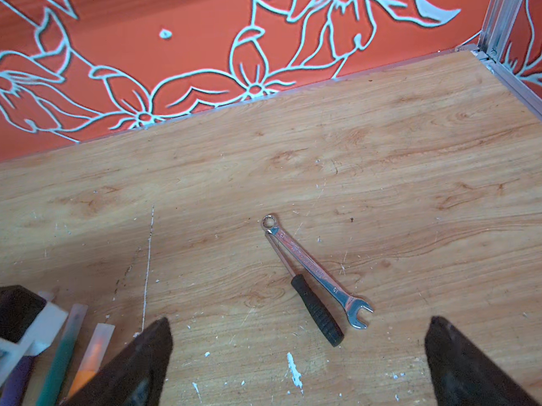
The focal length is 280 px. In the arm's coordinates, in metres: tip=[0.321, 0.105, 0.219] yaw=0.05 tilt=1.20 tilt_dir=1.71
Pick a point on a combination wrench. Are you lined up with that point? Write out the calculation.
Combination wrench: pixel (315, 268)
Going straight down, the gripper lands at: (348, 396)
Offset right in the picture ≈ -0.023 m
Offset up in the picture ≈ 0.107 m
Picture right, in the arm's axes = (cos(yaw), sin(yaw)) = (cos(0.05), sin(0.05)) = (0.999, 0.050)
Picture up, in the arm's axes = (-sin(yaw), cos(yaw)) = (-0.050, 0.999)
Move = offset right · picture right + offset up · picture up = -0.023 · (0.999, 0.050) + 0.107 · (-0.050, 0.999) = (-0.028, 0.106) m
New position = tip + move = (0.321, 0.105) + (-0.028, 0.106) = (0.293, 0.211) m
Distance to move = √((-0.028)² + 0.106²) = 0.110 m
Lined up (within 0.02 m)? 0.110 ≥ 0.02, so no
